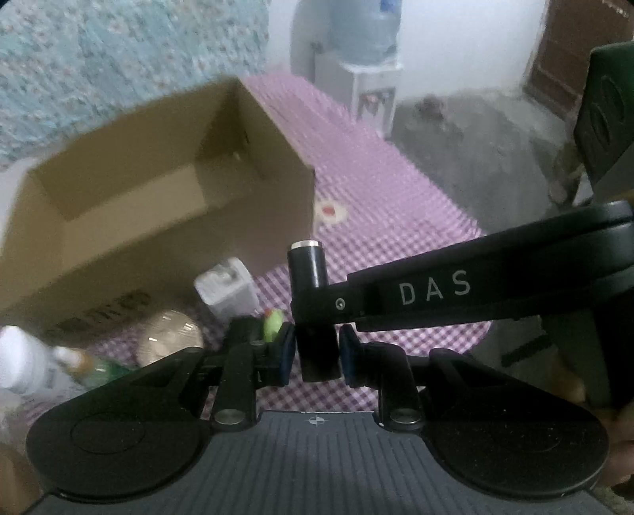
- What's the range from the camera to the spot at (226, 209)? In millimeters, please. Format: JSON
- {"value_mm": 196}
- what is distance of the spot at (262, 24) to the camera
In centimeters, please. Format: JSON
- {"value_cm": 74.4}
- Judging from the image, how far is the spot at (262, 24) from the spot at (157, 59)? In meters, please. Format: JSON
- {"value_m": 0.363}
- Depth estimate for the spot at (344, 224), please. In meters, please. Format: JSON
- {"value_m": 0.302}
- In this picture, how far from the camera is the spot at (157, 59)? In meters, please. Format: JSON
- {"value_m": 0.654}
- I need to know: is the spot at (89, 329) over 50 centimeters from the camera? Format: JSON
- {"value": false}
